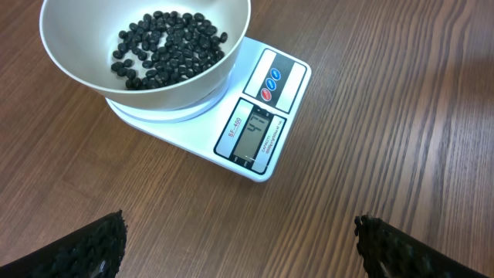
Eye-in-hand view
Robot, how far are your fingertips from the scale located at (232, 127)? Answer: 168 mm.
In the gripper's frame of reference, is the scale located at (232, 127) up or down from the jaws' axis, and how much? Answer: Down: 29 mm.
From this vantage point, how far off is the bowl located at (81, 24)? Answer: 231 mm.
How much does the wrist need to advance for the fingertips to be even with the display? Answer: 163 mm.
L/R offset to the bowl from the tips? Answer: Left: 155 mm.
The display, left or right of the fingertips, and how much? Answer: Right: 6 mm.
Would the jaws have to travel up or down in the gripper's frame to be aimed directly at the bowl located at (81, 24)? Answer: Up.
